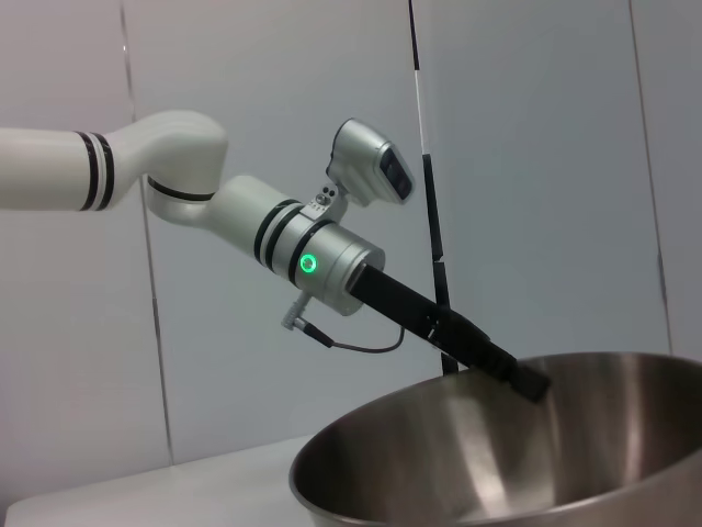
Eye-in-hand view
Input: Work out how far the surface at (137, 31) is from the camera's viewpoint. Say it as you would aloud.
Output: Eight hundred nine millimetres
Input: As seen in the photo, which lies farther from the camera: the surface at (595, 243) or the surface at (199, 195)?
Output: The surface at (595, 243)
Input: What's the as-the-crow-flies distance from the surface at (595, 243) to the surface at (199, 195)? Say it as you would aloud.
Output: Four hundred thirty-nine millimetres
